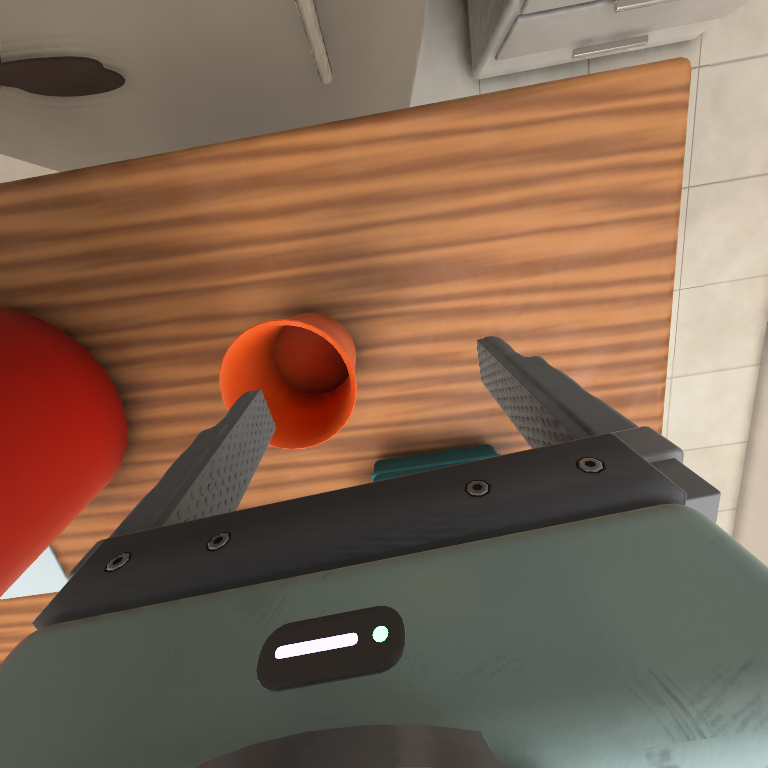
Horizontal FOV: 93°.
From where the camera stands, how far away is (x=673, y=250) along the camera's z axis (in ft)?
1.170

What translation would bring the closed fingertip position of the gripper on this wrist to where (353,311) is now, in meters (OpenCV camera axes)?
(-0.025, -0.075, 0.186)

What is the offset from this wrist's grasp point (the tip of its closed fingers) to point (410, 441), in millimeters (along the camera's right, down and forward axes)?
(36, 65, 231)

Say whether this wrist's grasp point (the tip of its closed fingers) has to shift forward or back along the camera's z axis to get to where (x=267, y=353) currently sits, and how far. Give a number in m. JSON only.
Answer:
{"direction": "forward", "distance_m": 0.179}

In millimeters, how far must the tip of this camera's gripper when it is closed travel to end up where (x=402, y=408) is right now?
222

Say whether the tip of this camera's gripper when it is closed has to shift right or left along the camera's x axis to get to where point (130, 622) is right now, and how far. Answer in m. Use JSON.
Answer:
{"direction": "left", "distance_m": 0.033}

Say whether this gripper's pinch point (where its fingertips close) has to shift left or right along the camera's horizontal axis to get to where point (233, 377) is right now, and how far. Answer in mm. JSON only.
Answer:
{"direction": "left", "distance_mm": 115}

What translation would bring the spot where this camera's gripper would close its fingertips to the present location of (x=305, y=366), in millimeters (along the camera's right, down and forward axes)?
(-78, -20, 200)

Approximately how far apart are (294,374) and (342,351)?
13.4 cm

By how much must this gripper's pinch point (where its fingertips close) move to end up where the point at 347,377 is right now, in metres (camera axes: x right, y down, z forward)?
(-0.033, -0.008, 0.203)

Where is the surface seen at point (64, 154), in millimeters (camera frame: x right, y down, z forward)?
(-575, -413, 650)

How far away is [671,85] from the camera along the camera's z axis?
0.315 meters

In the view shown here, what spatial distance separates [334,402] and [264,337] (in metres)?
0.089

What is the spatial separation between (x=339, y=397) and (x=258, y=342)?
0.297ft

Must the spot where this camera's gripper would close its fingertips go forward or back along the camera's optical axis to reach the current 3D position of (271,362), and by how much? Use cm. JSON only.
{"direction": "forward", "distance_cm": 19.2}

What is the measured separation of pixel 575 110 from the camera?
0.320 meters

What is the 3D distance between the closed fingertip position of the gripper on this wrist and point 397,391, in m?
0.213

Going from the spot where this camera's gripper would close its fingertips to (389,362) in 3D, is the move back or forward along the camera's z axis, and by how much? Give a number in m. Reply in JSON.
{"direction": "forward", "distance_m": 0.202}

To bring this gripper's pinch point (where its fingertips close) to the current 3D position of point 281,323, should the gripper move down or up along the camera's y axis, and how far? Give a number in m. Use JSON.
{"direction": "up", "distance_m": 0.046}

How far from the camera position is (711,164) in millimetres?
1064
